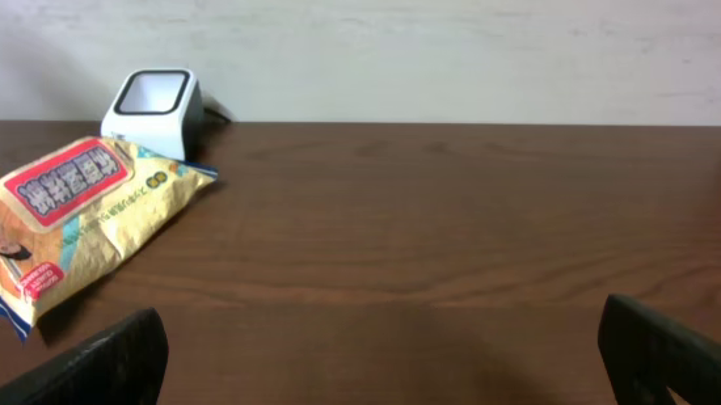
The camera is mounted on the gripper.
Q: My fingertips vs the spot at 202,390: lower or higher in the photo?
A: higher
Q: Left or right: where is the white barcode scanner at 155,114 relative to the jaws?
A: left
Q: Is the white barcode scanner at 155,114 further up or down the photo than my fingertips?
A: up
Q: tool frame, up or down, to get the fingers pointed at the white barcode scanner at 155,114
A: down
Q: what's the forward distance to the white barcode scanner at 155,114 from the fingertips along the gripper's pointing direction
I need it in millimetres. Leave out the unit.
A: 369
